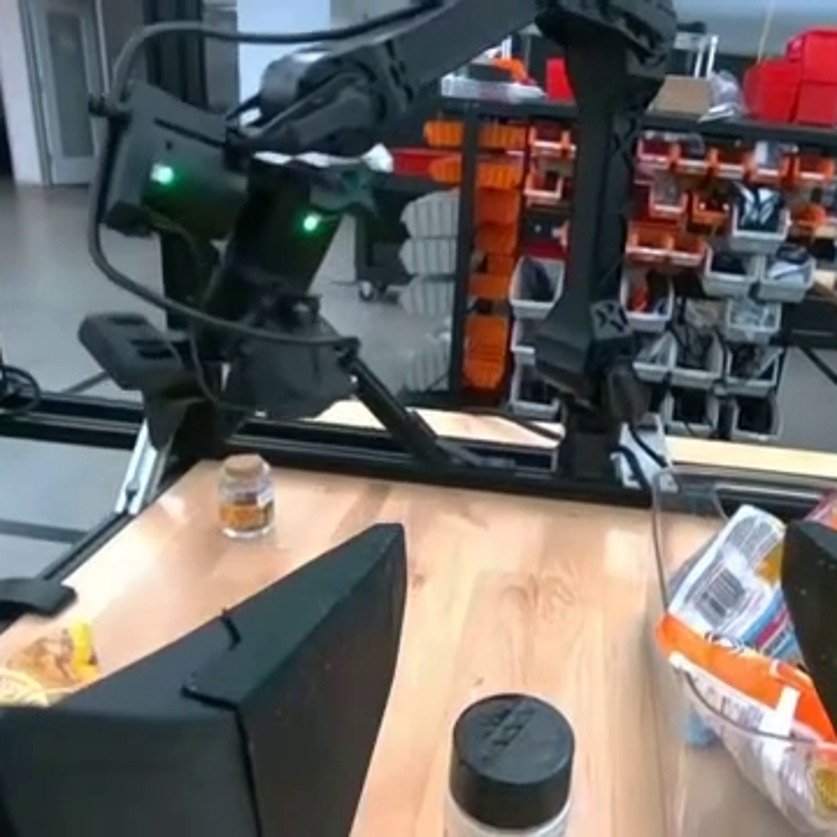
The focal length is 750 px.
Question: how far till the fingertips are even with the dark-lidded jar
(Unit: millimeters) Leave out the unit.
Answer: 108

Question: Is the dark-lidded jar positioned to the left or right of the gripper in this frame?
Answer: left

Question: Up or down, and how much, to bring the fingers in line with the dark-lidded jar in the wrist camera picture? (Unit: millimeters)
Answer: down by 144

